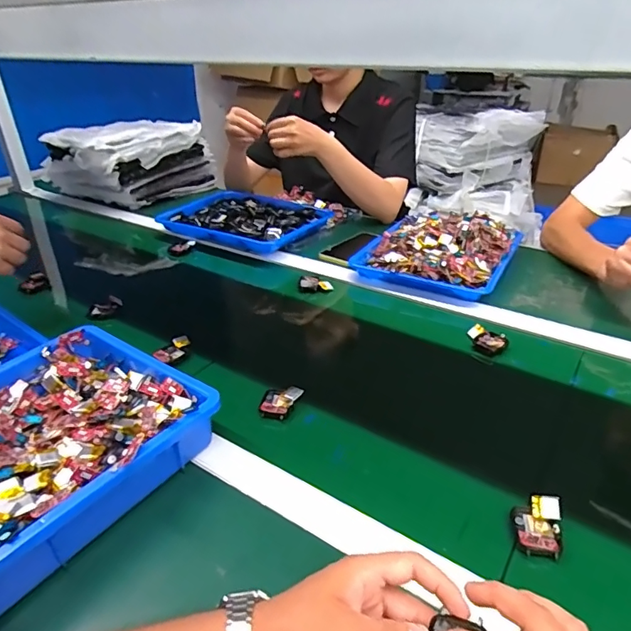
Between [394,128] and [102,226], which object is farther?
[102,226]

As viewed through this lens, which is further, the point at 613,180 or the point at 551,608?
the point at 613,180

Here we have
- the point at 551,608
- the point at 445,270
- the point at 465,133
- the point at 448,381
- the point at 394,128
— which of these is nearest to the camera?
the point at 551,608

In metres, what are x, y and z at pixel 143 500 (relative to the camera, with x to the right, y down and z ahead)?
(-0.159, 0.172, 0.454)

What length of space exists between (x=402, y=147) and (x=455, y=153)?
476 mm

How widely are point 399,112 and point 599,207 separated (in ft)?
1.449

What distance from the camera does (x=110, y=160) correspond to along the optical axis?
105.6cm

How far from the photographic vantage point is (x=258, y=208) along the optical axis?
1.013 meters

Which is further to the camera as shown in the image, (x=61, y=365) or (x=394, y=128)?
(x=394, y=128)

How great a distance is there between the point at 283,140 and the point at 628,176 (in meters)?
0.630

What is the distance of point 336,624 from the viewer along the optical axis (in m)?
0.289

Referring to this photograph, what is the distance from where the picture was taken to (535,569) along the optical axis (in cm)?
39.9

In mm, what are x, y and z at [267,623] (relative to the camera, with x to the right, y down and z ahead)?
(-29, 187, 296)

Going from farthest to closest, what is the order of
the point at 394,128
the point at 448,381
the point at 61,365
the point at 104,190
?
the point at 448,381, the point at 104,190, the point at 394,128, the point at 61,365

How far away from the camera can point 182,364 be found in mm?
645

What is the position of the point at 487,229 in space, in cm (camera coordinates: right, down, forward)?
(30.5, -15.2, 86.3)

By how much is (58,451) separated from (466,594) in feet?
1.151

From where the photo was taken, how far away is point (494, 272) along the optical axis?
78.4cm

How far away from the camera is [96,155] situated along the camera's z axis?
108.6 cm

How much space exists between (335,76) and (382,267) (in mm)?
506

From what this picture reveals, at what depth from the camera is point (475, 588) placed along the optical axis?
1.025 ft

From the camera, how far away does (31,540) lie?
0.357 meters

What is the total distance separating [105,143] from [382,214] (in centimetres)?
63.5
